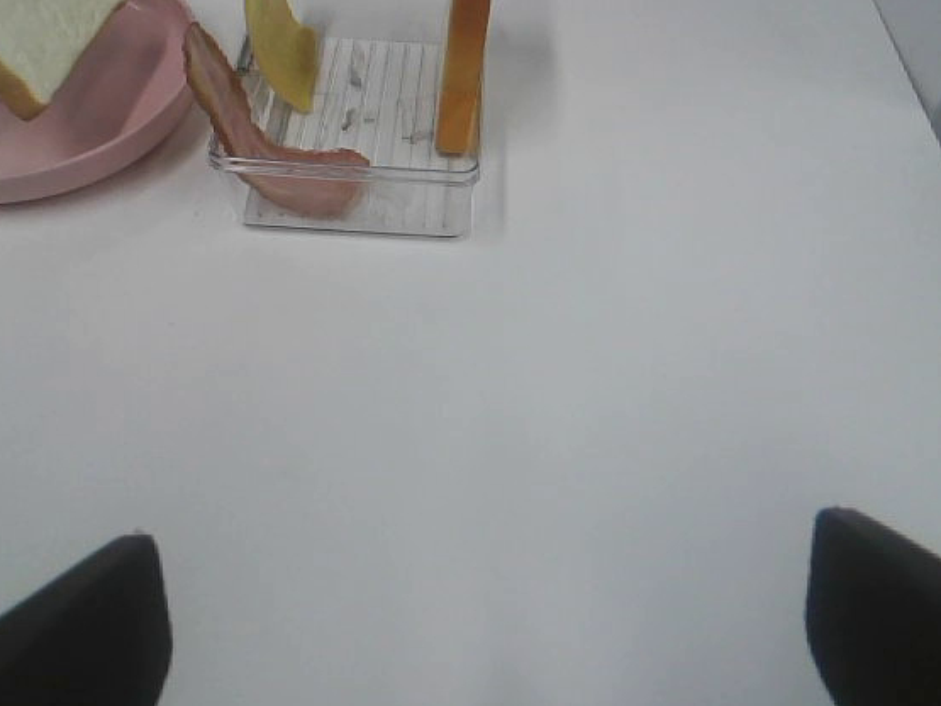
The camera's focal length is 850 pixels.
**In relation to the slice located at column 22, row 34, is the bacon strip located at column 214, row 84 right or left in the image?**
Right

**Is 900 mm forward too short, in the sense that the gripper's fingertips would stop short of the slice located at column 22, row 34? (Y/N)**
N

